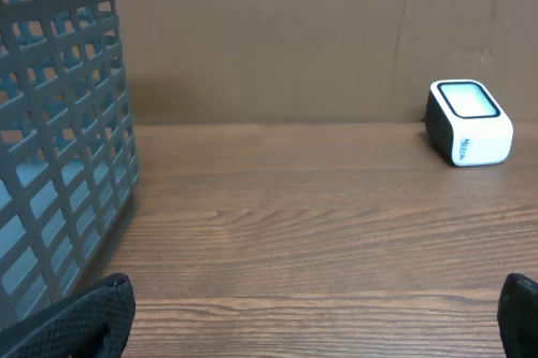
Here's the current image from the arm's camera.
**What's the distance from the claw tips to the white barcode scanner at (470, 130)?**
17.0 inches

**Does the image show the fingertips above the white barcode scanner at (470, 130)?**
no

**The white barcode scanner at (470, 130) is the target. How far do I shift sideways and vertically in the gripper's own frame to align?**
right: 8.3 inches and down: 3.3 inches

